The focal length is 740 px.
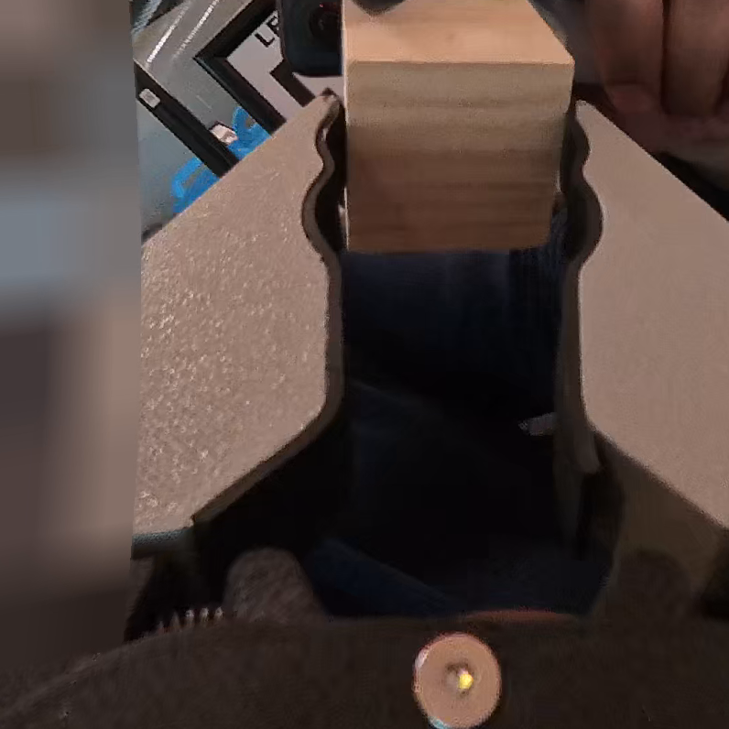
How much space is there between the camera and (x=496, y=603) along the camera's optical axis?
1.200 feet

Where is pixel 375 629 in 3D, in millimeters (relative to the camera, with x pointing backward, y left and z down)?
(-60, -2, 17)

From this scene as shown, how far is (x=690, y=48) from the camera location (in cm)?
17.4

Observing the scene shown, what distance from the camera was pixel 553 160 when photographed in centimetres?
12.4

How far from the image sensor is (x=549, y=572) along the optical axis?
37.8 cm

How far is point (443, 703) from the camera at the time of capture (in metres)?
0.058

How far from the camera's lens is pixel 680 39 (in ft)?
0.571

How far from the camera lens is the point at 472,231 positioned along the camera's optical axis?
134 millimetres

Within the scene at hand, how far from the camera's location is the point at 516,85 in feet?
0.376

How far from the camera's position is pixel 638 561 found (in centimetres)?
6.4
